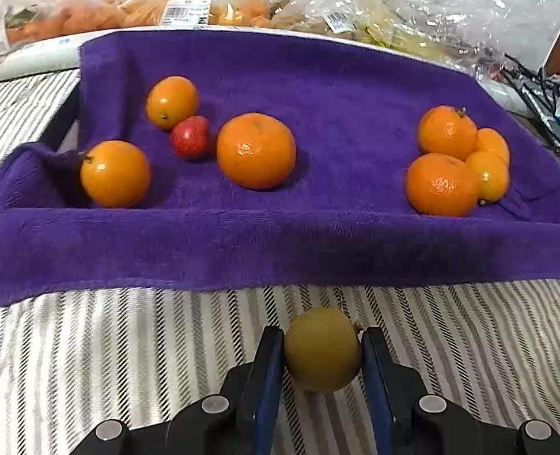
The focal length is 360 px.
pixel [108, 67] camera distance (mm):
202
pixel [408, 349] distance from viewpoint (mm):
139
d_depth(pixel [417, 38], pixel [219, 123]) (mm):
94
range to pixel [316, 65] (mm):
274
